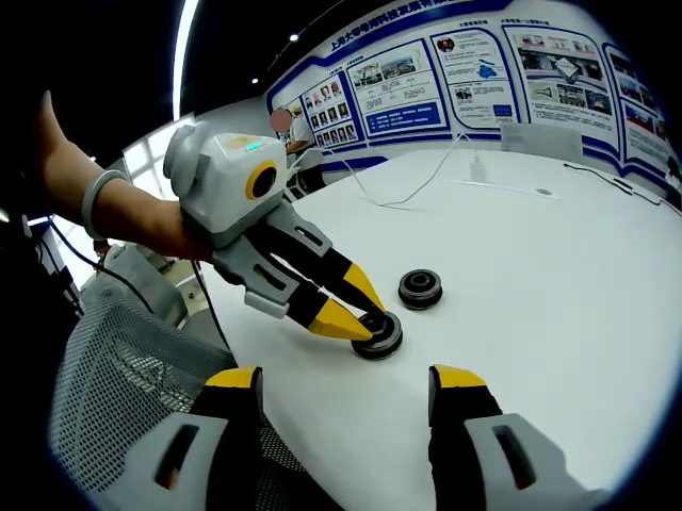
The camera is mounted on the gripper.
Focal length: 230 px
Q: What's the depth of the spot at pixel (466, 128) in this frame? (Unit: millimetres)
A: 1676 mm
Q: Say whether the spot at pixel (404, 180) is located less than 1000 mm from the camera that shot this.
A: yes
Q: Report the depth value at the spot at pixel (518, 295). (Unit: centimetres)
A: 17.8 cm
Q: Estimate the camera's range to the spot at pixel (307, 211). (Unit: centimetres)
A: 60.3 cm
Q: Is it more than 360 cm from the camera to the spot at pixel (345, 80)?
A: no
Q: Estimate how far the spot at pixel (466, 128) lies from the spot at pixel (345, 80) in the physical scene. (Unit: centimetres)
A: 172.7 cm
